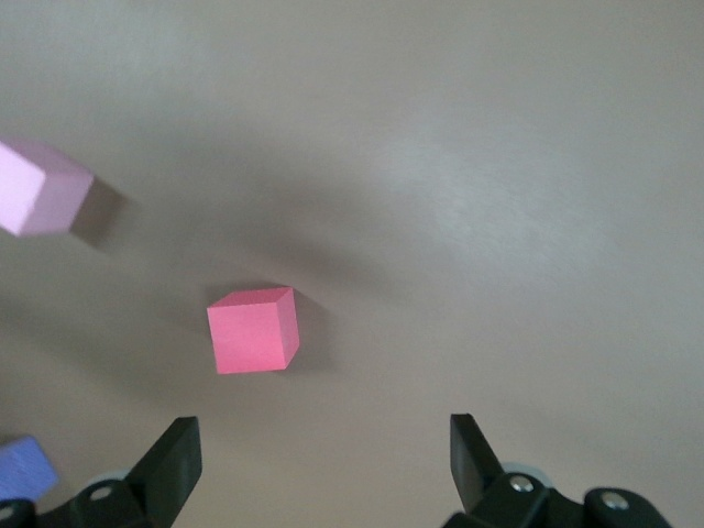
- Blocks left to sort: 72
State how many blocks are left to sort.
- 72 blocks
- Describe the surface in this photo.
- It is a plain, smooth greyish surface with soft shadows and a slight sheen.
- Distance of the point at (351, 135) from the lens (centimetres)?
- 37.4 centimeters
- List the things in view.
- bright pink block, pale pink block, blue block, black gripper fingers
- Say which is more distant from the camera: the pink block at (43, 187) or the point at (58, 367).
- the point at (58, 367)
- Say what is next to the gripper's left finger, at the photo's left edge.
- a blue block
